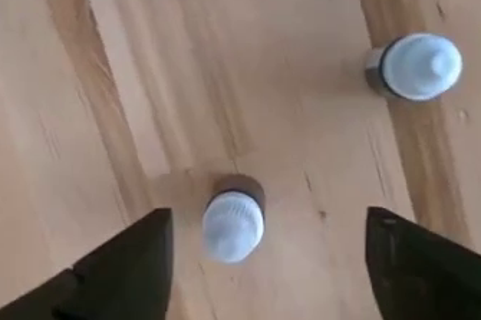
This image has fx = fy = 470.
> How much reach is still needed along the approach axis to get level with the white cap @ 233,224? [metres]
0.018
